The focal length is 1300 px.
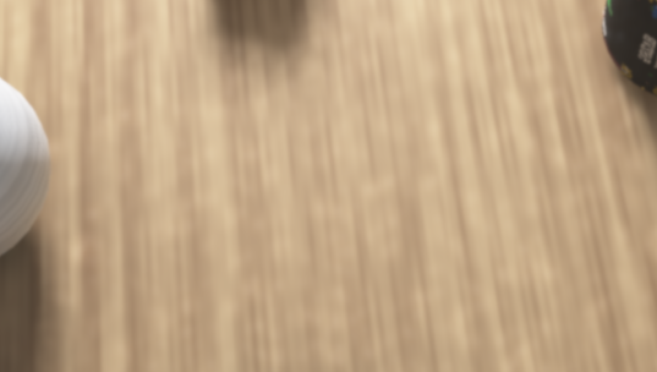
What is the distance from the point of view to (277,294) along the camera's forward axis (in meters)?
0.425

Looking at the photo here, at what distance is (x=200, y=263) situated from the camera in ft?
1.416

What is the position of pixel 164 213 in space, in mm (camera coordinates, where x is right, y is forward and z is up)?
(-55, 441, -9)

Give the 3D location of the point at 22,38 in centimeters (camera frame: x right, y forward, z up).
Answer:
(-11.1, 47.7, 5.4)

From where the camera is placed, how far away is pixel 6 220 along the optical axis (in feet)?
1.313

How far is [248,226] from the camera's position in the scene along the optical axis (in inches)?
17.18

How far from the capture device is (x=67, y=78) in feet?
1.536

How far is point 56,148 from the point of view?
17.92 inches

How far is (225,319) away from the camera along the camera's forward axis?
0.422 meters

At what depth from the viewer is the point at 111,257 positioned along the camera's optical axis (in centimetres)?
43.5

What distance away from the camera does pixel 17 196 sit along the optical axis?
0.400 meters

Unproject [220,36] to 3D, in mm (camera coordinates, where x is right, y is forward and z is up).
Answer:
(-39, 472, 54)
